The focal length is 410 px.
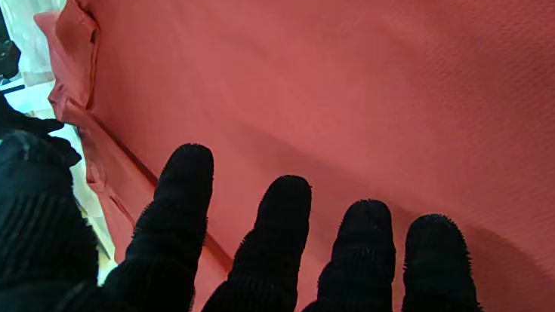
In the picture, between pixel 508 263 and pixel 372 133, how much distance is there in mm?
62

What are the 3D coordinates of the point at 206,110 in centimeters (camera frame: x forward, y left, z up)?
(26.1, 4.6, 2.9)

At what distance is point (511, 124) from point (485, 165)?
0.055 ft

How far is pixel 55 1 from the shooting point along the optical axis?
1.351 feet

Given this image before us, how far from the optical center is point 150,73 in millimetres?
298

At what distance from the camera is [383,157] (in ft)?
0.580

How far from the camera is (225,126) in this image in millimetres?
251

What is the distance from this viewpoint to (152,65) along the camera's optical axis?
292 mm

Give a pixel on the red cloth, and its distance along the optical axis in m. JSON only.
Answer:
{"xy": [393, 32], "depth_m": 0.152}

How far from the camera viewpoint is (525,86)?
0.431 ft

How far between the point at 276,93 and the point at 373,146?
56mm

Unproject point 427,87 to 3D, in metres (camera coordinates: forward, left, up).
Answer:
(0.152, -0.050, 0.024)

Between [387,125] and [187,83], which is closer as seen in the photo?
[387,125]

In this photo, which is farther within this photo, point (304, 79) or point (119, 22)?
point (119, 22)

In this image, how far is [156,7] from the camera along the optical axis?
25.8 cm

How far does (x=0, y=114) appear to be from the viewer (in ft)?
1.373

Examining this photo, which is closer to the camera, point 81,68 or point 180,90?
point 180,90

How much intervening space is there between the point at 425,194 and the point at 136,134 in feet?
0.881
